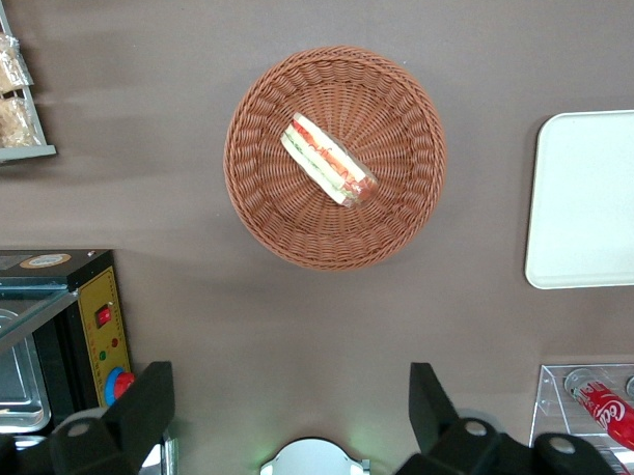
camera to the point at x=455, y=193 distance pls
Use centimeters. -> 59.3 cm
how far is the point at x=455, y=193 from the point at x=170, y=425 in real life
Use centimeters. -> 62.9 cm
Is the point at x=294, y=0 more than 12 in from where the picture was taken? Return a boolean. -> true
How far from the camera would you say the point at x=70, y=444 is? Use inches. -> 3.9 in
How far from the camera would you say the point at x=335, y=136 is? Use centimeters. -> 55.3 cm
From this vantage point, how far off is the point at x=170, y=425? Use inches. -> 28.3 in
